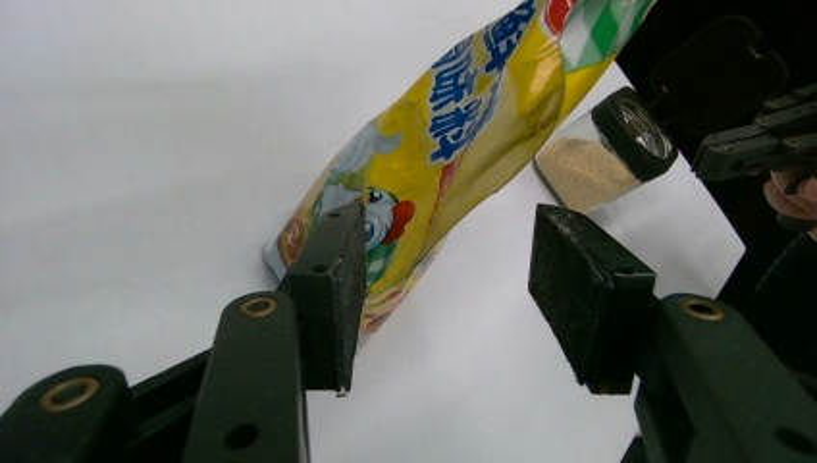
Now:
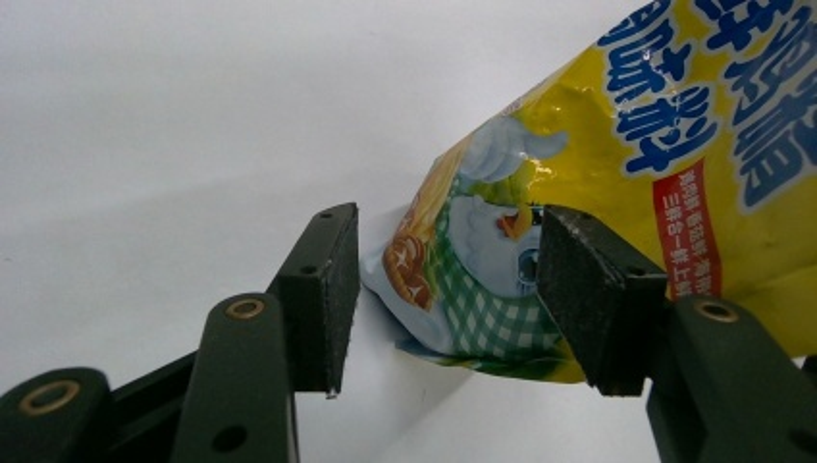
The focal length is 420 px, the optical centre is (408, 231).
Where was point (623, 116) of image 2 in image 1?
[434, 120]
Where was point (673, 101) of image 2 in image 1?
[464, 109]
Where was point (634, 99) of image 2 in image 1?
[443, 108]
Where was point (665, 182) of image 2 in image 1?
[448, 167]
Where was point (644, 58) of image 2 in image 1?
[455, 78]
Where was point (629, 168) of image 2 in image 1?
[431, 158]
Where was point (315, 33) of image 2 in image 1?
[234, 56]
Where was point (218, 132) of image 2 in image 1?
[140, 141]
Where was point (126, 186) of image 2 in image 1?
[54, 186]
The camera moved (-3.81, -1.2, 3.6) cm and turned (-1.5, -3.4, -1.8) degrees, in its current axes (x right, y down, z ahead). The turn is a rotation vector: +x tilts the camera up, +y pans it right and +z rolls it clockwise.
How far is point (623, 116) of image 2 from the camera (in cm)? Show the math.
In image 1: (434, 120)
Lens distortion: small
Corrected for the turn = (434, 120) rotated by (1.5, 3.4, 1.8) degrees = (463, 109)
Disparity in x = 463 − 623 = -160 px
Pixels from centre = 463 − 408 = 55 px
Depth = (focal length × move right − pixels from centre × move ahead) / disparity = (420 × (-3.81) − 55 × 3.6) / (-160) = (-1600.2 − 198) / (-160) = -1798.2 / (-160) = 11.2 cm
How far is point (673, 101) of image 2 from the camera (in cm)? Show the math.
In image 1: (464, 109)
Lens distortion: small
Corrected for the turn = (464, 109) rotated by (1.5, 3.4, 1.8) degrees = (494, 98)
Disparity in x = 494 − 673 = -179 px
Pixels from centre = 494 − 408 = 86 px
Depth = (focal length × move right − pixels from centre × move ahead) / disparity = (420 × (-3.81) − 86 × 3.6) / (-179) = (-1600.2 − 309.6) / (-179) = -1909.8 / (-179) = 10.7 cm
